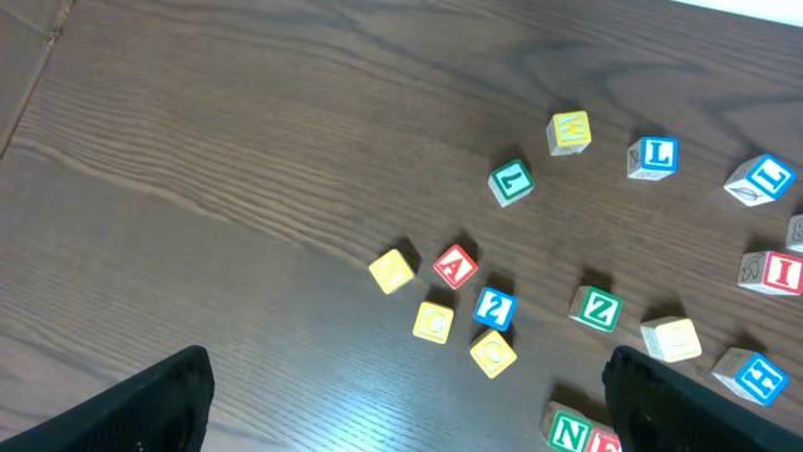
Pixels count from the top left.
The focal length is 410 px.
Question: Report fingertip-to-yellow-faced cube seen at x=494, y=357 range. (in millimeters) No need to be exact.
Answer: My estimate: 275 mm.

Question: The block seen at x=759, y=182: how far in front of the fingers, along the direction the hand points in millimeters? No need to be exact.
Answer: The block seen at x=759, y=182: 255 mm.

Question: whats the distance gripper tips -> the wooden cube seen at x=771, y=270
(in millimeters) No need to be exact.
Answer: The fingertips are 384 mm from the wooden cube seen at x=771, y=270.

Question: Left of the end effector or right of it, where's the block seen at x=759, y=182?
Answer: Right for the block seen at x=759, y=182.

